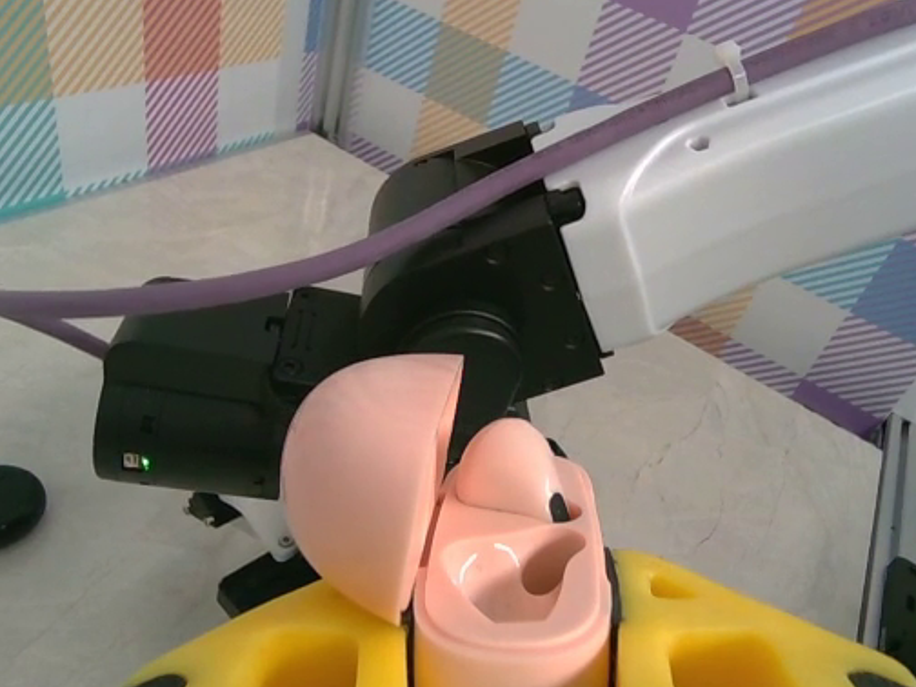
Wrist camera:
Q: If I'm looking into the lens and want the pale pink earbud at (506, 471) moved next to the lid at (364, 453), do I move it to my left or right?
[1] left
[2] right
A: [2] right
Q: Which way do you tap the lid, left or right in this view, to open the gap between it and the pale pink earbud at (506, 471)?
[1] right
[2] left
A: [2] left
